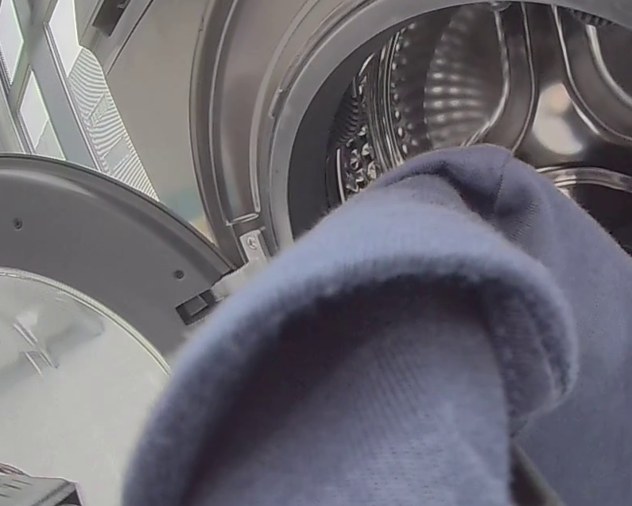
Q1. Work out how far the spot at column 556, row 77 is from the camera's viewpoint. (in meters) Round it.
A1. It's 0.35 m away.

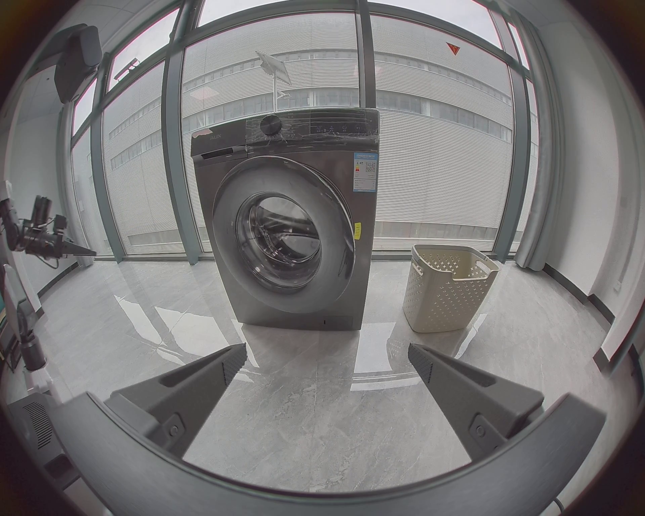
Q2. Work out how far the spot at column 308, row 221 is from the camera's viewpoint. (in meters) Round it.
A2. It's 0.54 m away.

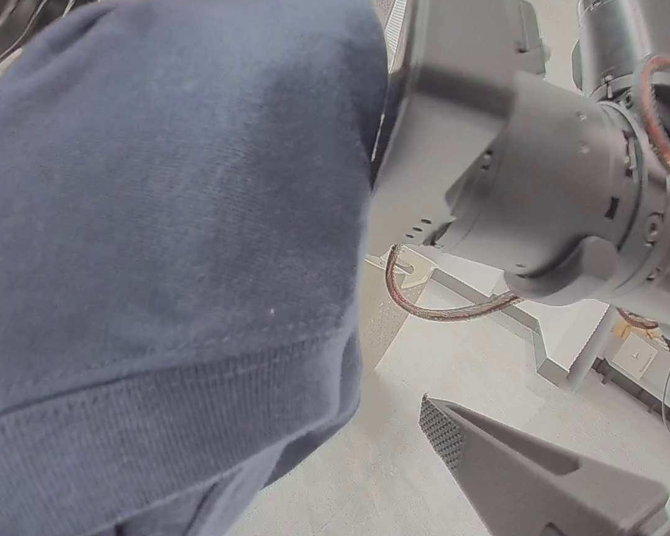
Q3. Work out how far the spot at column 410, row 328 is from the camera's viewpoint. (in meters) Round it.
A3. It's 1.37 m away.

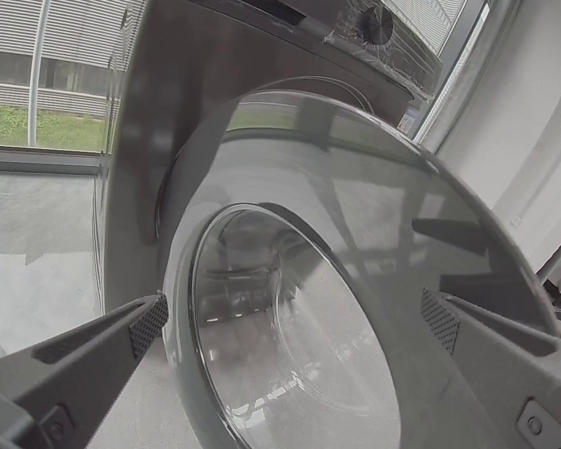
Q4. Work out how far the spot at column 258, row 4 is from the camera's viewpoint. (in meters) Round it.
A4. It's 0.22 m away.

